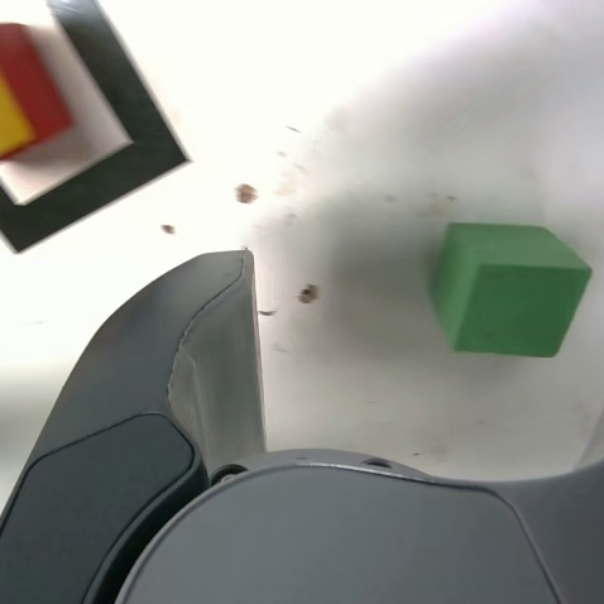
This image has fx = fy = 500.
Input: Width of the green cube at pixel column 508, row 286 please.
Output: 59 mm
Input: Can you tell how far the green cube at pixel column 508, row 286 is from the camera?
Output: 178 mm
